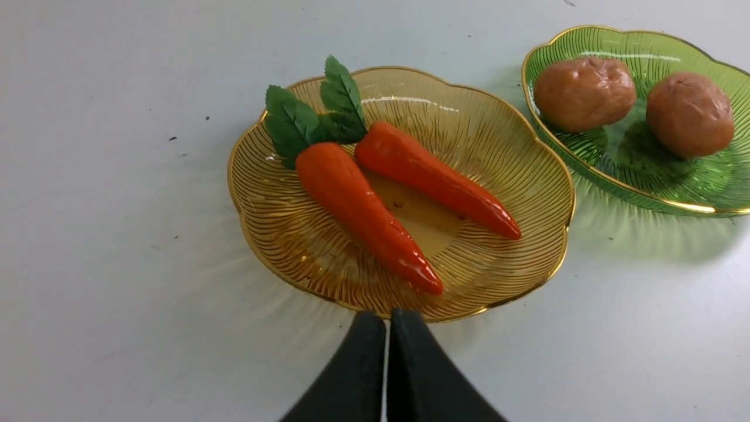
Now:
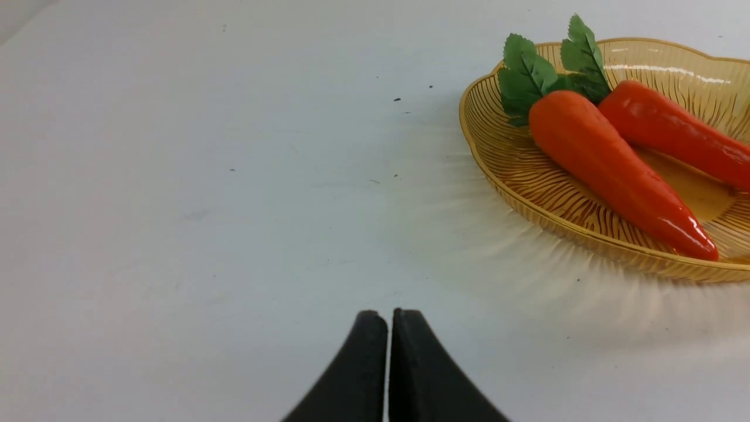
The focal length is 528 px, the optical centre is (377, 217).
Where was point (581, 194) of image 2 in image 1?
[344, 237]
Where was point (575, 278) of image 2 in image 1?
[338, 324]
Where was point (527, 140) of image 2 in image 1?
[299, 180]
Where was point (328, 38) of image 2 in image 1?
[90, 58]
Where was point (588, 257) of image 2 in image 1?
[349, 300]
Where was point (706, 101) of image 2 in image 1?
[448, 124]
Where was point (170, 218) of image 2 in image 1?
out of view
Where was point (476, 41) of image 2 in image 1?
[252, 52]
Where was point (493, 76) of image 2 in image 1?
[261, 124]
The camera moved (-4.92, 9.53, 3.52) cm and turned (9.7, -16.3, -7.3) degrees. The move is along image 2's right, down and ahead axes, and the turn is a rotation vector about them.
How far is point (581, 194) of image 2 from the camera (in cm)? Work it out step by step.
In image 1: (344, 237)
Lens distortion: small
With the camera's turn undone = (344, 237) rotated by (-9.7, 16.3, 7.3) degrees = (489, 335)
Shift in y = 335 - 194 = 141 px
Pixels from centre = 335 - 217 = 118 px
Depth = (focal length * move down - pixels from centre * move ahead) / shift = (528 * 9.53 - 118 * 3.52) / 141 = (5031.84 - 415.36) / 141 = 4616.48 / 141 = 32.7 cm
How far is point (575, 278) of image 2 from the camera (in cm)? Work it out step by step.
In image 1: (338, 324)
Lens distortion: small
With the camera's turn undone = (338, 324) rotated by (-9.7, 16.3, 7.3) degrees = (471, 428)
Shift in y = 428 - 278 = 150 px
Pixels from centre = 428 - 217 = 211 px
Depth = (focal length * move down - pixels from centre * move ahead) / shift = (528 * 9.53 - 211 * 3.52) / 150 = (5031.84 - 742.72) / 150 = 4289.12 / 150 = 28.6 cm
